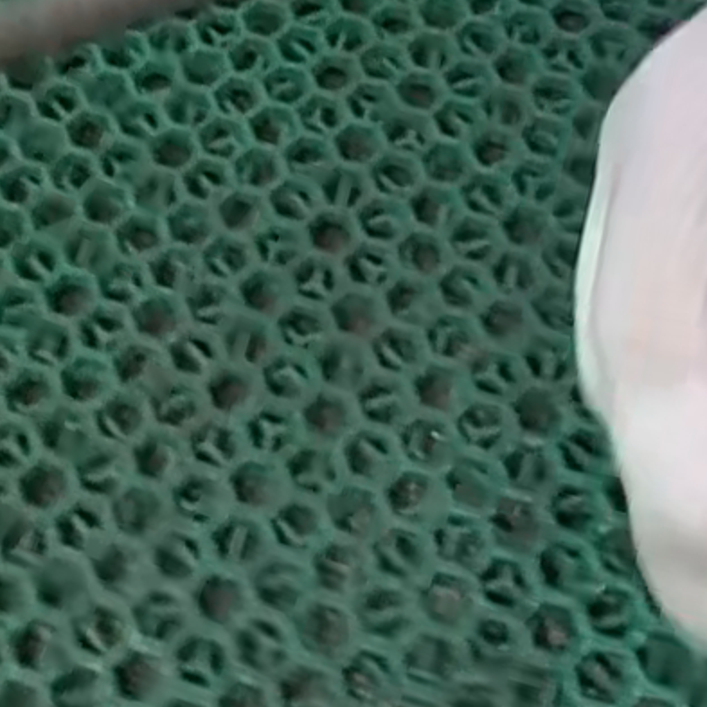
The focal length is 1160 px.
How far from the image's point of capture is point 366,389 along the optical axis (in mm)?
247

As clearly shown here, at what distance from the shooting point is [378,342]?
0.823ft

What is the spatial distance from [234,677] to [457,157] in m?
0.12

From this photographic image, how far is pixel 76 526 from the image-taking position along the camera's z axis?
0.777 ft

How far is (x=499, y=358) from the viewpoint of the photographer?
250 millimetres

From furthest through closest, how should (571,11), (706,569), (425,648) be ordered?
(571,11)
(425,648)
(706,569)

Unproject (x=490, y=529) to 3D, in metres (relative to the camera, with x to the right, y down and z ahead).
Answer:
(0.027, 0.035, 0.237)

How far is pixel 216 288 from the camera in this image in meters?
0.26

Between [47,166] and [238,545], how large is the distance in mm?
100

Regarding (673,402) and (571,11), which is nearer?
(673,402)

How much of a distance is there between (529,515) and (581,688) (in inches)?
1.31

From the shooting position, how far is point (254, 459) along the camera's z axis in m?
0.24

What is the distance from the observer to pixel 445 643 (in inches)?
8.98

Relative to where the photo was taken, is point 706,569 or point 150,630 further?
point 150,630

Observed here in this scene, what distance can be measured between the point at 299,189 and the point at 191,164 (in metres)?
0.03

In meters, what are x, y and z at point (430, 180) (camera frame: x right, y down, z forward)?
(0.018, -0.040, 0.264)

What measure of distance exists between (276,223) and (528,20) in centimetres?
8.2

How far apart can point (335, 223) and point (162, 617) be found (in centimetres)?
9.3

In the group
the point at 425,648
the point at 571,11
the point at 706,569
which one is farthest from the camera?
the point at 571,11

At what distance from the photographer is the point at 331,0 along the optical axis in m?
0.28

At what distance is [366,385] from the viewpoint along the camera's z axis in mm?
247

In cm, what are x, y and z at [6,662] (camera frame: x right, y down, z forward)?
(-6.7, 5.9, 22.5)
